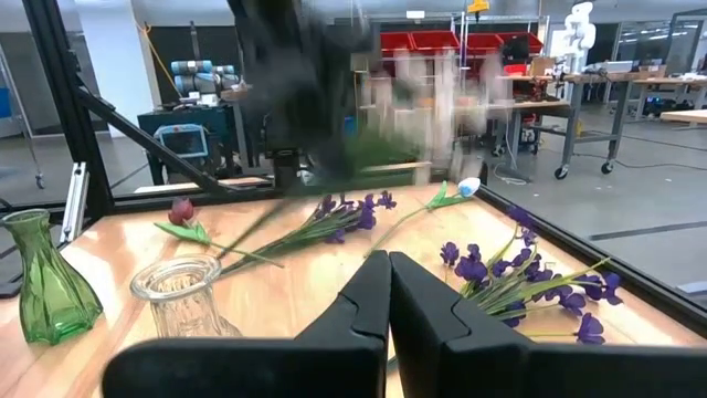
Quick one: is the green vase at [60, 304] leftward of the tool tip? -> yes
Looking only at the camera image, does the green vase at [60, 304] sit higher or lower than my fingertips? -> lower
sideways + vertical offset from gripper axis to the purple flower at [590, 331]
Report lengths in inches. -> right by 7.8 inches / down by 6.3 inches
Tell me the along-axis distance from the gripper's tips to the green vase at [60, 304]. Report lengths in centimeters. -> 19.5 centimeters
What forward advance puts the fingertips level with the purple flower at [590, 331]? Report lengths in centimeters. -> 15.6 centimeters
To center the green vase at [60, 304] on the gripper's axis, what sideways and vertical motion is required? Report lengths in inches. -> left by 12.0 inches / down by 6.4 inches
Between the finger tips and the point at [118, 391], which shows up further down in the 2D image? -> the point at [118, 391]
